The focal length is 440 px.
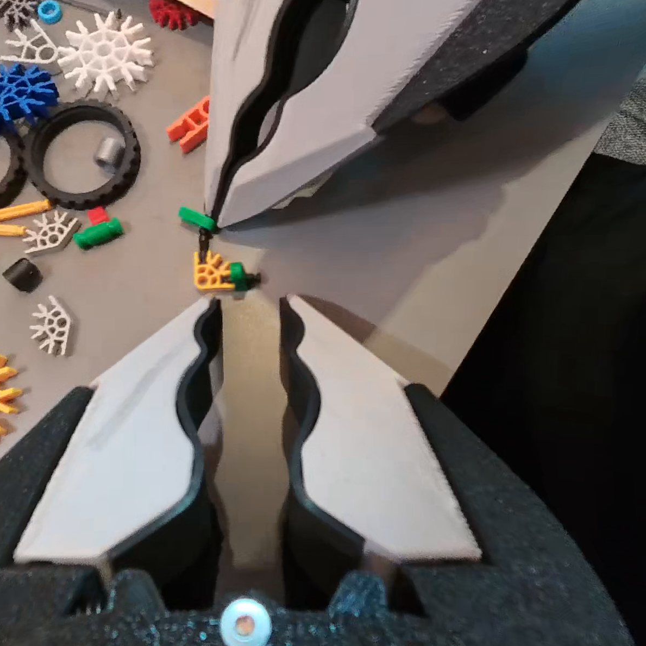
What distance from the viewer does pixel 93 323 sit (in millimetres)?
146

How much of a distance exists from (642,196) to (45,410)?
0.23 meters

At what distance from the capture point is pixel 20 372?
0.14 meters

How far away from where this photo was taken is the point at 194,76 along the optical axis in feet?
0.58

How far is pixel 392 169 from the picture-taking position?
17.5 centimetres

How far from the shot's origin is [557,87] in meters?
0.19

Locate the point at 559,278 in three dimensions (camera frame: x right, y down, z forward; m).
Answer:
(0.080, -0.014, 0.171)

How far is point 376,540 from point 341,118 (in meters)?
0.10

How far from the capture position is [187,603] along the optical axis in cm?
12.6

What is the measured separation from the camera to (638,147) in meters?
1.10

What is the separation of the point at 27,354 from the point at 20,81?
10.7 cm

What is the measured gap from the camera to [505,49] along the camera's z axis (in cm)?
10.4

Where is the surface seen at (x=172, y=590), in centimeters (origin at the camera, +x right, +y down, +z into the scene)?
(-4.7, 8.3, 12.6)

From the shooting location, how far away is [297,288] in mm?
158

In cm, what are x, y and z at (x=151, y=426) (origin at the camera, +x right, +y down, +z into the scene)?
(-3.3, 2.0, 7.9)
